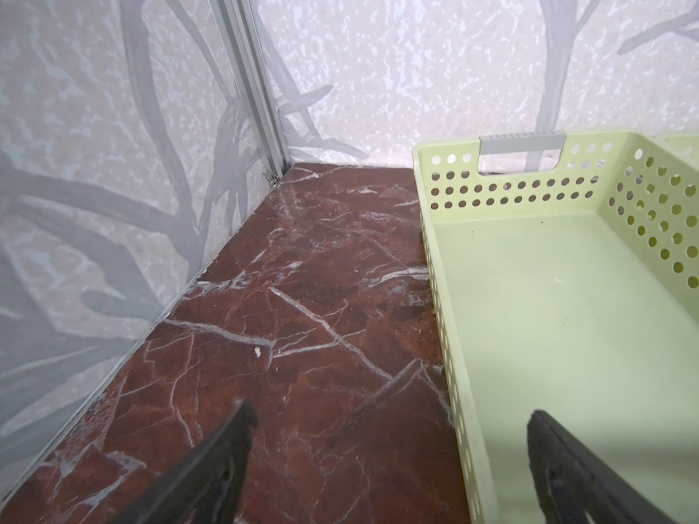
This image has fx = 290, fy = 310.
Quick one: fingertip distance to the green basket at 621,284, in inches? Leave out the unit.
9.7
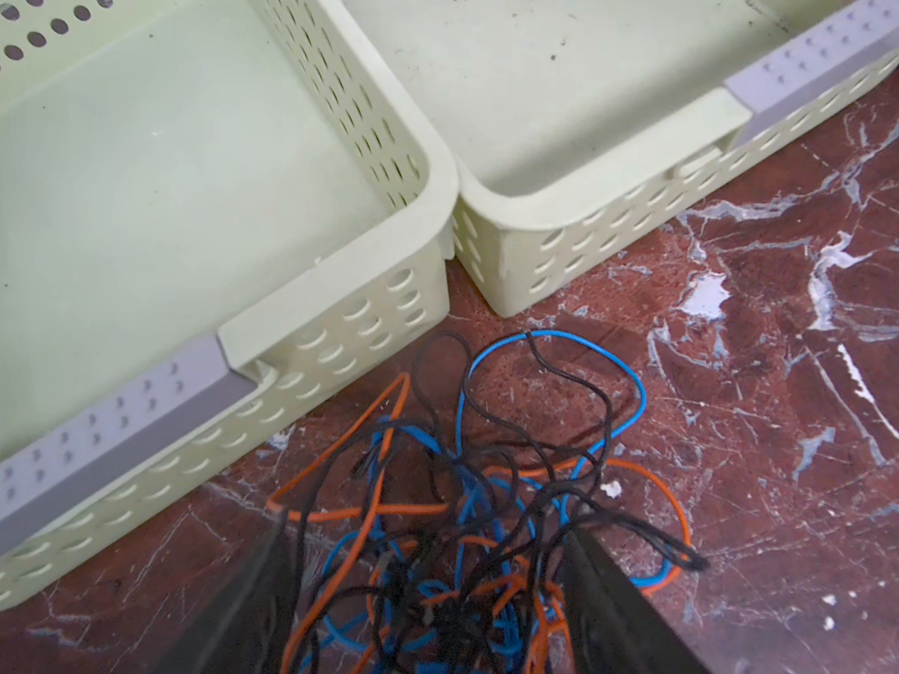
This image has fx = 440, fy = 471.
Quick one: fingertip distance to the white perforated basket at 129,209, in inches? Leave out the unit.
8.6
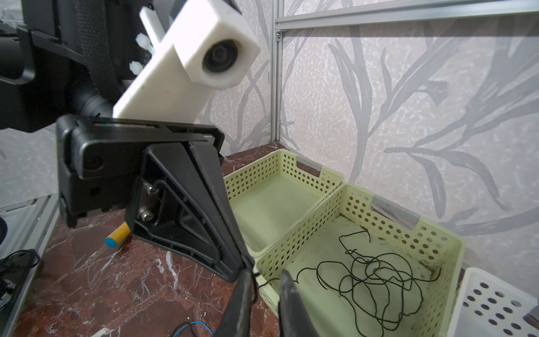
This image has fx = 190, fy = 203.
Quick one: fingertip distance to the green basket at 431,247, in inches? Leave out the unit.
15.8
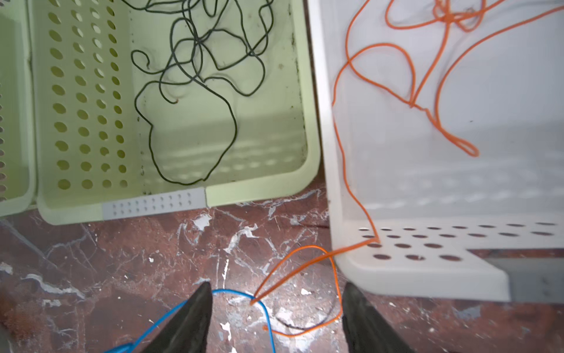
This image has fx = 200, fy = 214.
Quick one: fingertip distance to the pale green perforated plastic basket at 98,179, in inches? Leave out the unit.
7.6
